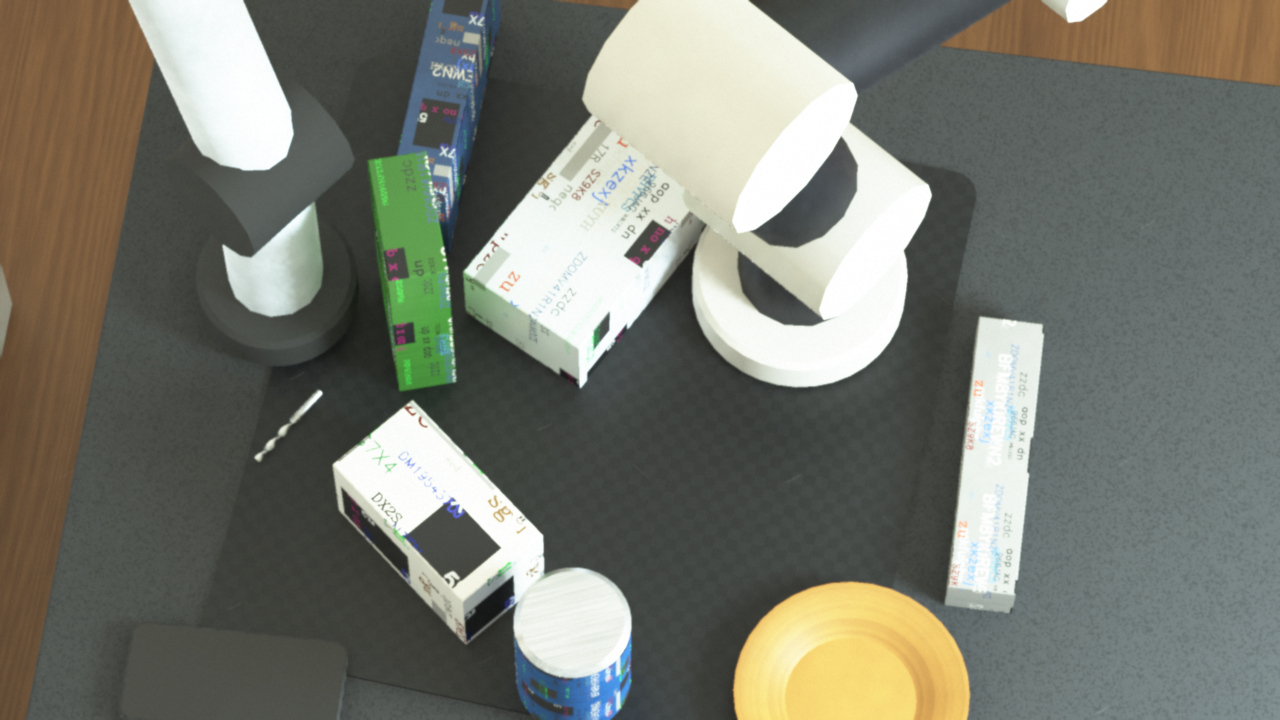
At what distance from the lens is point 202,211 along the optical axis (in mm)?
2941

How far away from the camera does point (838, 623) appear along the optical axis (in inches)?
118.79

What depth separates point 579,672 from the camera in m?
2.90

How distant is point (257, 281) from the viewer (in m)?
3.03

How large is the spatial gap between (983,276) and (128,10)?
1.09 m

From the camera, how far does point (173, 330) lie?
122.50 inches

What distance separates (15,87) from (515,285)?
999mm

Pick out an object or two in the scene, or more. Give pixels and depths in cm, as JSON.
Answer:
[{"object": "box", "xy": [995, 465], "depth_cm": 303.8}]

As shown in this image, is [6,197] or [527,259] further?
[6,197]

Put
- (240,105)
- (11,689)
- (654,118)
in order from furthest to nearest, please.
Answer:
(11,689)
(240,105)
(654,118)

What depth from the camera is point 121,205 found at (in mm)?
3882

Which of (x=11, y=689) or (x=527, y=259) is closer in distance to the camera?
(x=527, y=259)

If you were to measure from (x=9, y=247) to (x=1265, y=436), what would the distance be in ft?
4.05

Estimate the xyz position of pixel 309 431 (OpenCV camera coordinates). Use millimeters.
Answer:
(-220, 48, 3080)

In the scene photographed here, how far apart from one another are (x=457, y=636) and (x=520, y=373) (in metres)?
0.19

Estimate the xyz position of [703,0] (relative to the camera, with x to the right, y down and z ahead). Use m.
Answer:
(0.037, -0.209, 2.682)

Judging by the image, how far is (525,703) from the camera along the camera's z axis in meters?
2.99

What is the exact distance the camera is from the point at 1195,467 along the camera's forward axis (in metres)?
3.08
